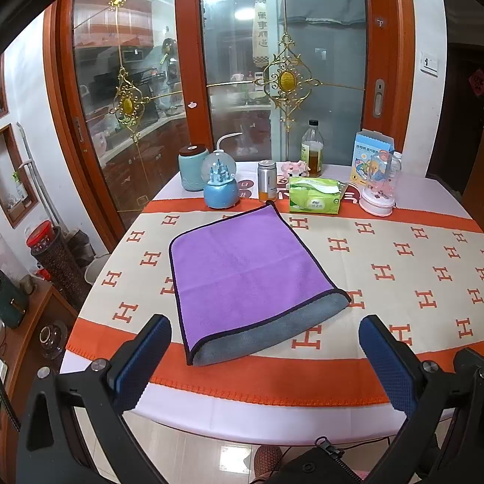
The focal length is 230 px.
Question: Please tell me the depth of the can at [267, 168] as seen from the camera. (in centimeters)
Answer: 57.9 cm

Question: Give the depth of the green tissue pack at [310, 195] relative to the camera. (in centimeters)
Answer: 56.0 cm

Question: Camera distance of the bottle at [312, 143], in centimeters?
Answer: 67.8 cm

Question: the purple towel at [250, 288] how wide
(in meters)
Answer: 0.290 m

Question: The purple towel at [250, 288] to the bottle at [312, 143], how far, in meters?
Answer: 0.527 m

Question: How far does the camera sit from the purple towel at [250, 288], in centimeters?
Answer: 42.5 cm

